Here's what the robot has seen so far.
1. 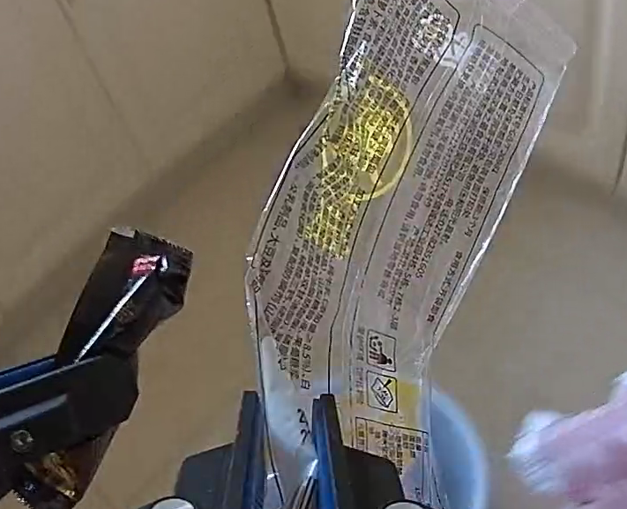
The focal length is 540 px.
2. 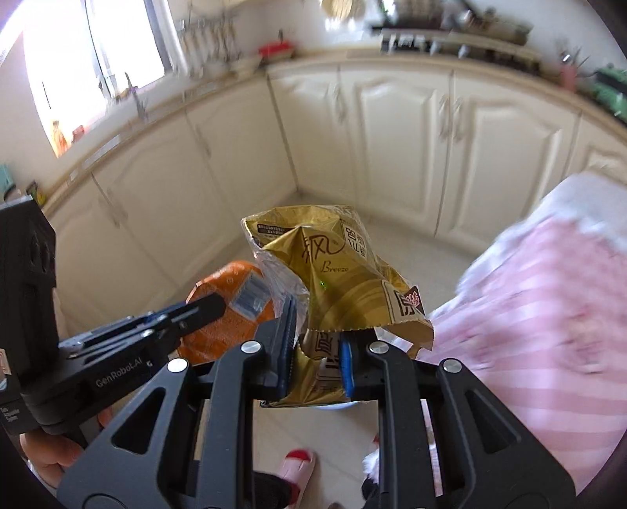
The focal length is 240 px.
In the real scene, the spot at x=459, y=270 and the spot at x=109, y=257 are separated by 1.430 metres, point to point.
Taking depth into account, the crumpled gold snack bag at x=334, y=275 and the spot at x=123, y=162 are 0.921 metres apart.
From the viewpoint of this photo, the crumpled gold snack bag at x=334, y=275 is 0.095 metres away.
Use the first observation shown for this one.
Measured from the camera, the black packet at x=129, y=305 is 0.142 metres away.
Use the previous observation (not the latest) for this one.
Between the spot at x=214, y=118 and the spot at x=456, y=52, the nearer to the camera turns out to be the spot at x=456, y=52.
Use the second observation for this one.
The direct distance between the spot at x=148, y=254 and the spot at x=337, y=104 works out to 0.973 metres.
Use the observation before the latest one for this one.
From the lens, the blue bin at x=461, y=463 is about 0.504 metres away.
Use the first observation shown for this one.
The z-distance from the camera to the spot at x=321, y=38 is 1.128 metres.
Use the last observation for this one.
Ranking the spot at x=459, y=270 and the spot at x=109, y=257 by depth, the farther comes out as the spot at x=459, y=270.
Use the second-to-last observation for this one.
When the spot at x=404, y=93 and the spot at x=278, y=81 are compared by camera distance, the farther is the spot at x=278, y=81.
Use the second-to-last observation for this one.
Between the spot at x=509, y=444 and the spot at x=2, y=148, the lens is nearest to the spot at x=509, y=444.
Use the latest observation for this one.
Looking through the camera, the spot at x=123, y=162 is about 0.626 metres away.
